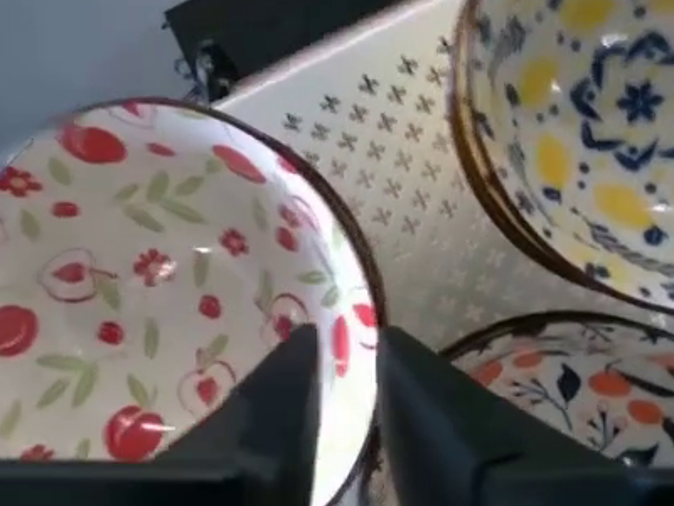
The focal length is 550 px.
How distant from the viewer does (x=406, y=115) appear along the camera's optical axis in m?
0.209

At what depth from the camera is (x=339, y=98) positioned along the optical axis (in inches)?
8.22

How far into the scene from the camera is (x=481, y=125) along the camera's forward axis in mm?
139

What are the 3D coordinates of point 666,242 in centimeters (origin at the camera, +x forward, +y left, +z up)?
(16.0, -9.3, 0.3)

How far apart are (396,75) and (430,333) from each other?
99 millimetres

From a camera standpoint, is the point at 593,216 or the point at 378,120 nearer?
the point at 593,216

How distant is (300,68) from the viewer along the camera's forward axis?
20.9cm

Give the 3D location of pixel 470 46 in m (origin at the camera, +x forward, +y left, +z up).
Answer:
(0.135, -0.032, 0.050)

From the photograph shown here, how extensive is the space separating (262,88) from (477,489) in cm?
17.9

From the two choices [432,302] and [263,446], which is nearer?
[263,446]

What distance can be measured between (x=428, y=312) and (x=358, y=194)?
0.175 ft

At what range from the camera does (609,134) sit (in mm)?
171

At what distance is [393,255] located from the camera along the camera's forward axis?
21.3 centimetres

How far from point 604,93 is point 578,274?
0.213 ft

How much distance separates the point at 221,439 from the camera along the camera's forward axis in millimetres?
61

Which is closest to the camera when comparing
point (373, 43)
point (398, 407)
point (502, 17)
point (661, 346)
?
point (398, 407)

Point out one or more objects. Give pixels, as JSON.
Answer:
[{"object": "cherry bowl", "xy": [144, 296]}]

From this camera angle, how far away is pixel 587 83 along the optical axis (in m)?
0.170
